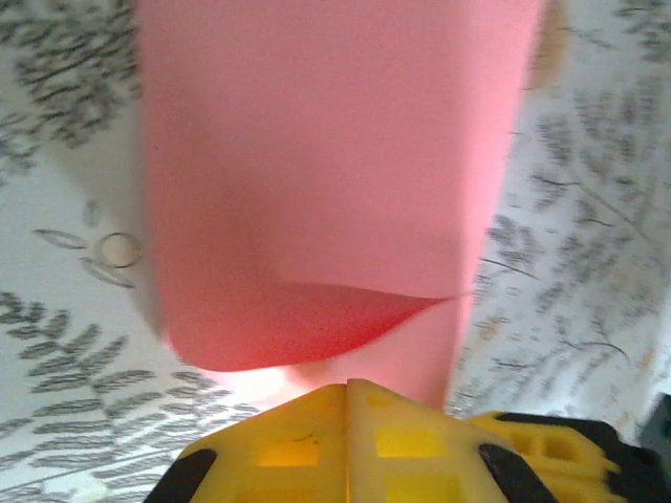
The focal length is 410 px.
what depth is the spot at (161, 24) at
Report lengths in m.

0.072 m

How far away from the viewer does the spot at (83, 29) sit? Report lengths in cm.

6.7 cm

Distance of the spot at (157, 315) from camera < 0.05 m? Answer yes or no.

no

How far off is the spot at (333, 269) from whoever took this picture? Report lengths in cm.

10.7 cm

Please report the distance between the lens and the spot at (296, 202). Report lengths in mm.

96 mm

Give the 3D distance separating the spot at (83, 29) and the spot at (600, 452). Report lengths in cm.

17.0 cm

